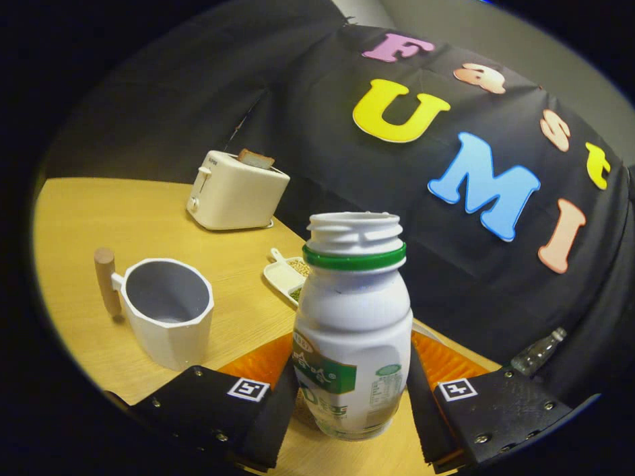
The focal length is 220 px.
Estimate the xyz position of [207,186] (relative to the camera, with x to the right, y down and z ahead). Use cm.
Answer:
(-25.1, -13.2, 44.1)

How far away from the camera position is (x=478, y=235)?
21.74 inches

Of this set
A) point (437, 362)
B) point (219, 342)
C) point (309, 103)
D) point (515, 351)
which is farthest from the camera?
point (309, 103)

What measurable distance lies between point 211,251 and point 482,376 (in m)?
0.444

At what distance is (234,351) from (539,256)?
2.796 feet

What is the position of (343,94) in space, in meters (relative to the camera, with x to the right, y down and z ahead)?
(0.074, -0.702, 0.748)

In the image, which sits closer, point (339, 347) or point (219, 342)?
point (339, 347)

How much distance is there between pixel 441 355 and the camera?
89 mm

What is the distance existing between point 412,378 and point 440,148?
29.82 inches

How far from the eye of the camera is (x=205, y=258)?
0.370 meters

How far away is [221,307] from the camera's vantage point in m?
0.282

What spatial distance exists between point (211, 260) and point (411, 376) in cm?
38.0

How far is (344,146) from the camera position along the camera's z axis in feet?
2.457

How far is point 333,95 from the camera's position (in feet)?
2.522

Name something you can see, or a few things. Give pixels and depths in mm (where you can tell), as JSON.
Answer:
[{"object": "white plastic bottle", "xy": [353, 331], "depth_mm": 77}, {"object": "small clear glass bottle", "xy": [538, 352]}, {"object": "small white dish", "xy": [287, 273], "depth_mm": 429}, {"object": "cream toaster", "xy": [234, 192], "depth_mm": 464}, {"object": "table", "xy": [123, 217]}, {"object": "white faceted cup", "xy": [167, 311]}]

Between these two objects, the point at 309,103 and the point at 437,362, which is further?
the point at 309,103

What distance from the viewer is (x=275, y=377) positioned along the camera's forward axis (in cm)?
8.5

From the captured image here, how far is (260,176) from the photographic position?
50.4 cm
